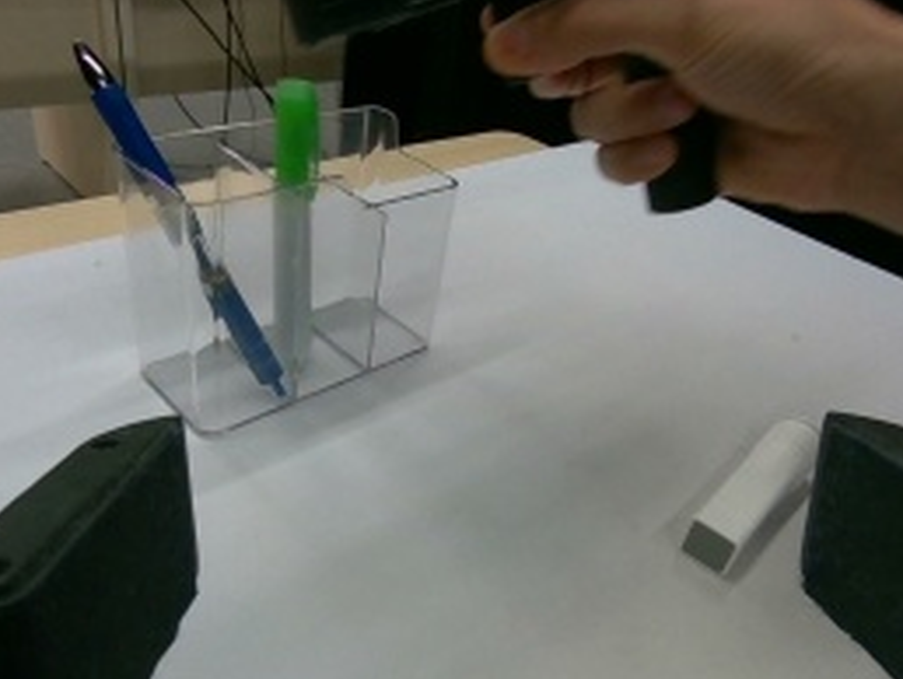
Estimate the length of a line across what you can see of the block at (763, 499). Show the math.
Actual size ≈ 2.5 cm
Edges: (732, 472), (782, 515)
Size in pixels = √((782 - 732)² + (515 - 472)²) = 66 px
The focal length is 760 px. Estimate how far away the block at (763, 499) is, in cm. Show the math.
Distance = focal length · actual size / size in pixels = 760 · 2.5 / 66 = 28.8 cm
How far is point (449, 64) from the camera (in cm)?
139.9
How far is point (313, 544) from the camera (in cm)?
26.9
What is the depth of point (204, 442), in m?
0.303
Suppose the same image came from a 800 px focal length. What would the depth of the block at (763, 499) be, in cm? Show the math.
Distance = focal length · actual size / size in pixels = 800 · 2.5 / 66 = 30.3 cm
